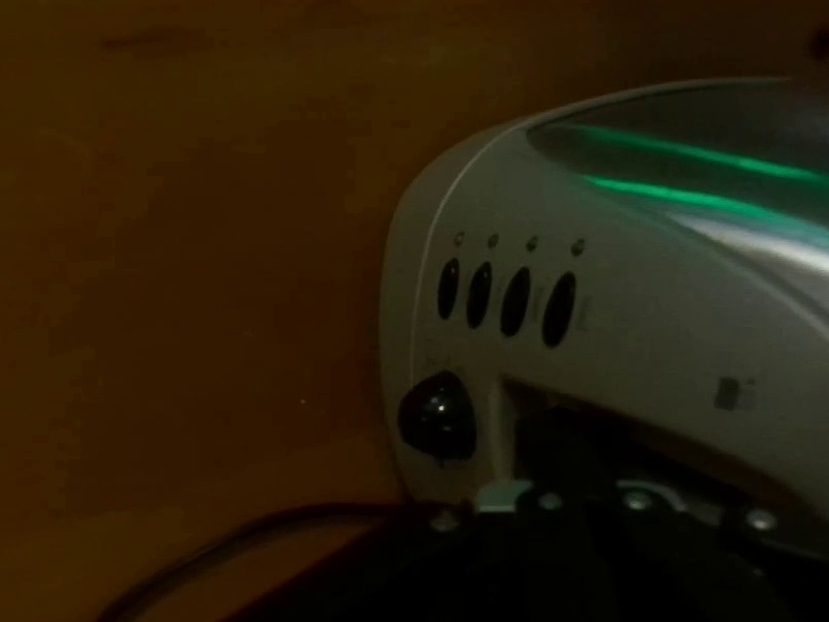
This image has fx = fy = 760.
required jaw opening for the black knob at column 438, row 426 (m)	0.02
